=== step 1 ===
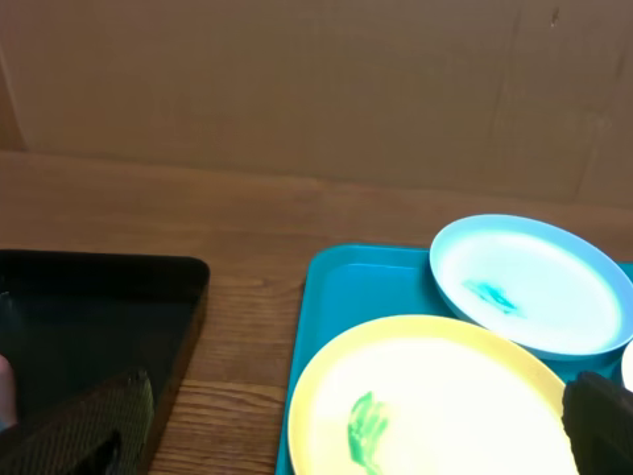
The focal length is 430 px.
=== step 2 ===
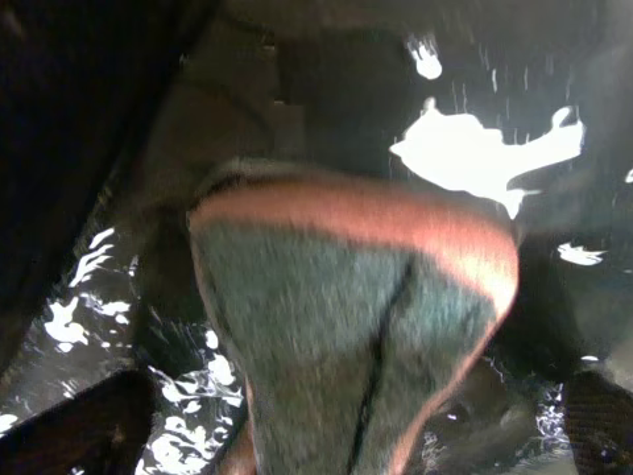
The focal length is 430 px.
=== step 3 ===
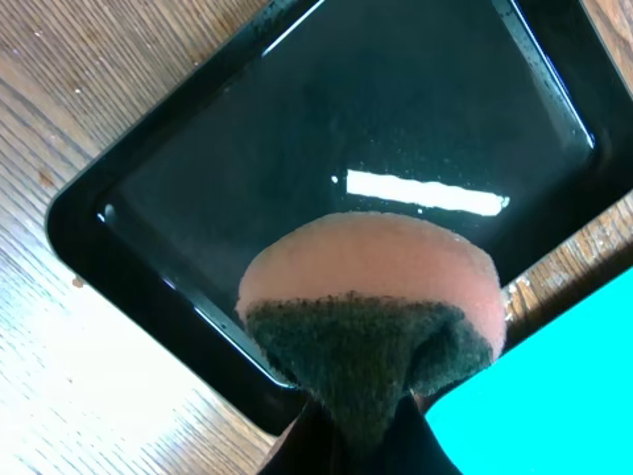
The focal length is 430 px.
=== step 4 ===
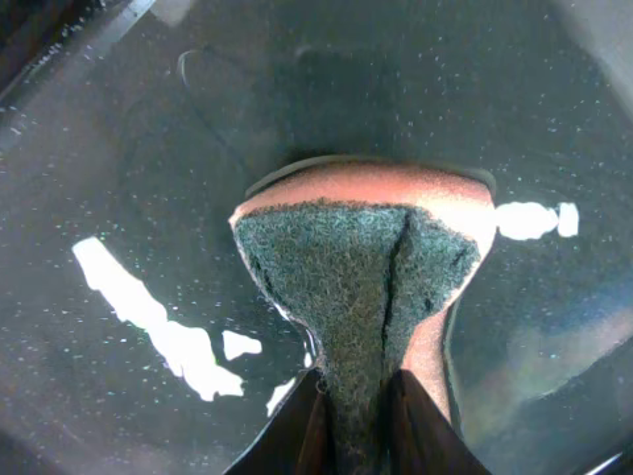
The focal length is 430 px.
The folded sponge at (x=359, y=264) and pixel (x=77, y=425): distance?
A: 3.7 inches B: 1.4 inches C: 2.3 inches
A: 3.7 inches

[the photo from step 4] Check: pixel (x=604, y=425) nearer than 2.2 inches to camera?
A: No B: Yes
A: No

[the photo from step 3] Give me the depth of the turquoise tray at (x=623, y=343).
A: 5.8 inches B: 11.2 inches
B: 11.2 inches

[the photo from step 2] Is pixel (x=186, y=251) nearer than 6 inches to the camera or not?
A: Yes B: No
A: Yes

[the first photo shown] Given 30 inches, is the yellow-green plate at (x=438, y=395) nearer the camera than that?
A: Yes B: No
A: Yes

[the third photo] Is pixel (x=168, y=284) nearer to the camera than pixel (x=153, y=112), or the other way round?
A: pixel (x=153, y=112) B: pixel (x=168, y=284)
A: pixel (x=153, y=112)

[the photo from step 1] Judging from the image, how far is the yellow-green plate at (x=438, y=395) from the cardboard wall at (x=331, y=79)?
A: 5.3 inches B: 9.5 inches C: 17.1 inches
C: 17.1 inches

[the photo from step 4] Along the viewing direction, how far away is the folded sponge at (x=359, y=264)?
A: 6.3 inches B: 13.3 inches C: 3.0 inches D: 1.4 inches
C: 3.0 inches

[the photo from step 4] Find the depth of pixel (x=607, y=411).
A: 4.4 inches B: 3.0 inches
A: 4.4 inches

